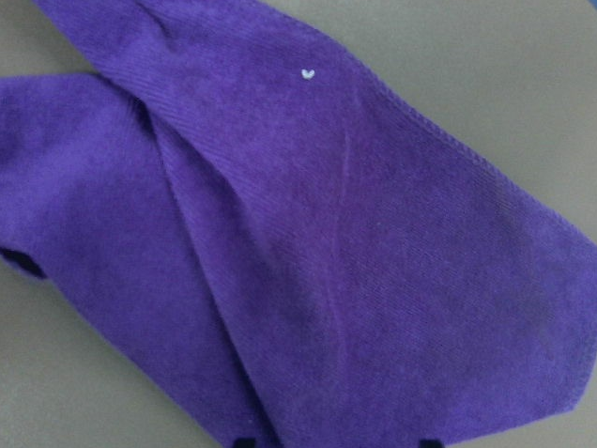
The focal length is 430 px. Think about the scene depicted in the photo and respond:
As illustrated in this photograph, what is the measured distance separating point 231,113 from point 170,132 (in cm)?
2.0

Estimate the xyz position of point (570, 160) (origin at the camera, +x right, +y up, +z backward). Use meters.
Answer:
(0.121, 0.028, -0.192)

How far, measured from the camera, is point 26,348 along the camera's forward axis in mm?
149

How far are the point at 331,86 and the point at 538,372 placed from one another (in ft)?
0.49

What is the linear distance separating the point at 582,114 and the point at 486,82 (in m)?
0.05

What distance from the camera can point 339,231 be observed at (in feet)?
0.52

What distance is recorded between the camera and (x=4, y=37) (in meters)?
0.14

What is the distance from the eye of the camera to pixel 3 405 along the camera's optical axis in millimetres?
148

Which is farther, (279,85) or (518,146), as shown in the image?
(518,146)

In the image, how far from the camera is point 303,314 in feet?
0.47

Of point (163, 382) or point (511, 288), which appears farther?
point (511, 288)

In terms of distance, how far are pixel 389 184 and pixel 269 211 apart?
0.06 meters

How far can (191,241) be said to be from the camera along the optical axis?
141 millimetres

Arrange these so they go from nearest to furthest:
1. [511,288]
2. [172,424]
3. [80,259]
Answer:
[80,259] → [172,424] → [511,288]

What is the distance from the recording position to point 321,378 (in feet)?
0.50

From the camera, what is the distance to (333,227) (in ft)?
0.50

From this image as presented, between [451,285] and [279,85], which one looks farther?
[451,285]

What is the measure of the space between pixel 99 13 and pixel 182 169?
54 mm

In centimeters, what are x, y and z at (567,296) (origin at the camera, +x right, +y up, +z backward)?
(11.8, -3.2, -19.0)

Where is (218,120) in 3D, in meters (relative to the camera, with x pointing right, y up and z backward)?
(-0.025, 0.032, -0.133)

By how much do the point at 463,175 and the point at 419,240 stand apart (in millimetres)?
33

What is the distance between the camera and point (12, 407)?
14.9cm

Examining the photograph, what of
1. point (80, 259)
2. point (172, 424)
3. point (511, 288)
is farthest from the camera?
point (511, 288)
